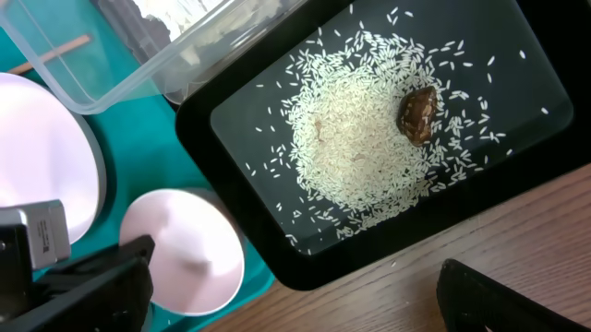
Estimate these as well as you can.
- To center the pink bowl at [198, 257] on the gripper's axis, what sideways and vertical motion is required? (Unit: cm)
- You'd move 9.7 cm left and 14.1 cm down.
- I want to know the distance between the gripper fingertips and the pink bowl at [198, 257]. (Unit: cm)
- Distance is 23.7 cm.
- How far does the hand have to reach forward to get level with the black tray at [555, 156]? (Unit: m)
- 0.124 m.
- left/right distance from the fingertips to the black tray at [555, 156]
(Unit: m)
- For the black tray at [555, 156]: 0.186 m right.
